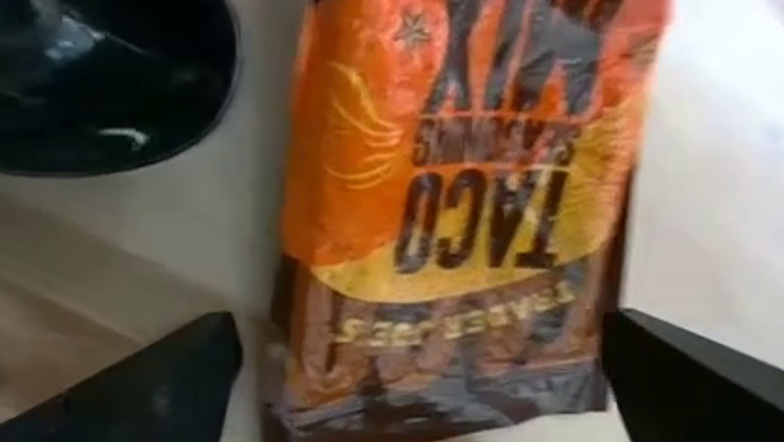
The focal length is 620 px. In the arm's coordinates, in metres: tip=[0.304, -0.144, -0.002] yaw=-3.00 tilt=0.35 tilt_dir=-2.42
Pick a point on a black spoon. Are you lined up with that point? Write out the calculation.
Black spoon: pixel (19, 19)
Going straight down, the gripper lands at: (421, 336)
Gap right in the picture ≈ -0.059 m
Gap up in the picture ≈ 0.050 m
Picture right, in the arm's axes = (cos(yaw), sin(yaw)) = (cos(-3.00), sin(-3.00)) = (-0.990, -0.141)
Picture up, in the arm's axes = (-sin(yaw), cos(yaw)) = (0.141, -0.990)
Move = gap right × picture right + gap up × picture up = -0.059 × (-0.990, -0.141) + 0.050 × (0.141, -0.990) = (0.065, -0.041) m
Target = tip + move = (0.304, -0.144) + (0.065, -0.041) = (0.369, -0.185) m
Length of the move = √(0.065² + (-0.041)²) = 0.077 m
Lined up (within 0.02 m)? 0.077 ≥ 0.02, so no
